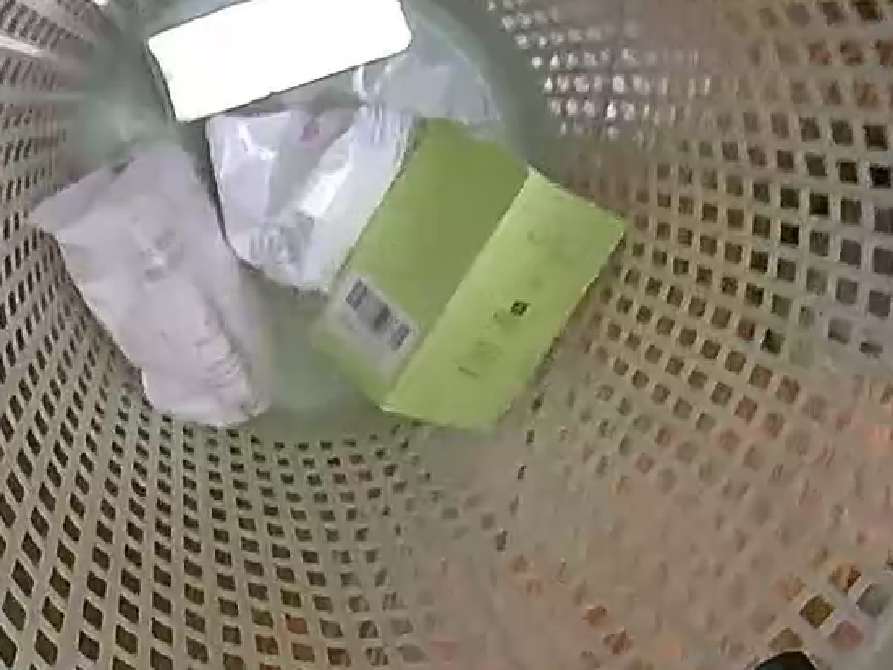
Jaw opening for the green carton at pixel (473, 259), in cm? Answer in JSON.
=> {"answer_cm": 7.0}
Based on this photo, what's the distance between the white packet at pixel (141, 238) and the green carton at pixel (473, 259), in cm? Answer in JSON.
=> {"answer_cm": 9.4}
